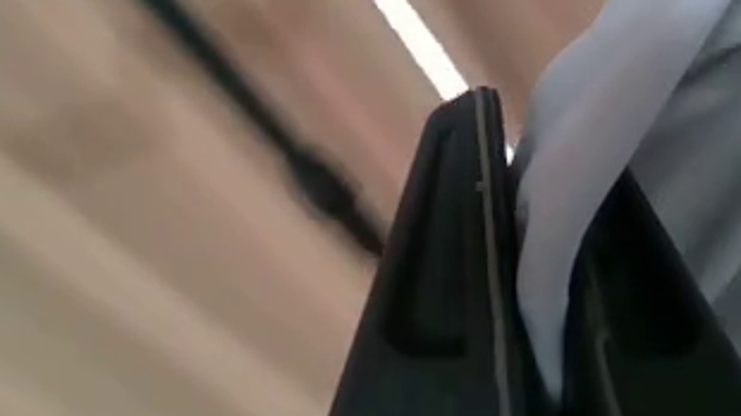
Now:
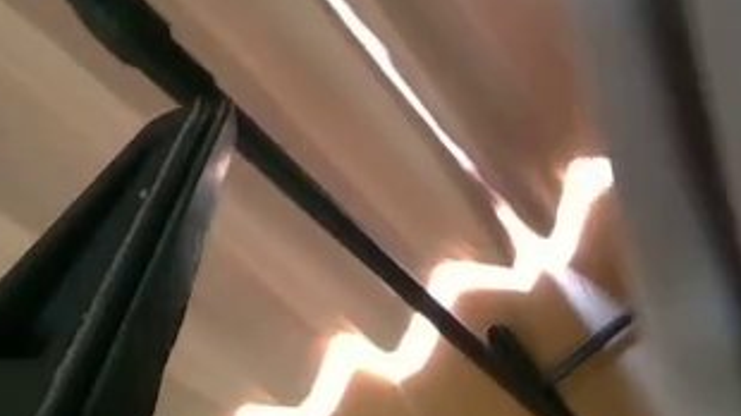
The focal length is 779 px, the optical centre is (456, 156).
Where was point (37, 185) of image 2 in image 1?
[210, 268]
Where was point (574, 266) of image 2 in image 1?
hidden
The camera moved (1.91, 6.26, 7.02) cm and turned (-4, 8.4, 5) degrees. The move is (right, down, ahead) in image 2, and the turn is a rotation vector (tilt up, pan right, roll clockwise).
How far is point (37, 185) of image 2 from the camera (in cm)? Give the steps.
Same point in image 1: (210, 268)
Lens distortion: small
With the camera's turn undone = (210, 268) rotated by (4, -8.4, -5) degrees = (89, 245)
Parallax in y = 245 - 185 = 60 px
Pixels from centre = 245 - 156 = 89 px
Depth = (focal length * move down - pixels from centre * move ahead) / parallax = (779 * 6.26 - 89 * 7.02) / 60 = (4876.54 - 624.78) / 60 = 4251.76 / 60 = 70.9 cm
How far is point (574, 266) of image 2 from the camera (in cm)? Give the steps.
Same point in image 1: hidden, so can't triangulate
Depth ~ 107.9 cm
